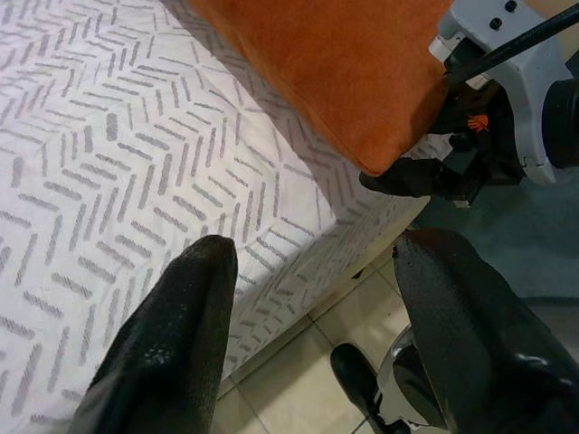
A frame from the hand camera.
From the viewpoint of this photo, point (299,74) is 27.6 cm away.
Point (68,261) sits 25.8 cm from the camera.
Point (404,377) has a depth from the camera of 39.2 cm.
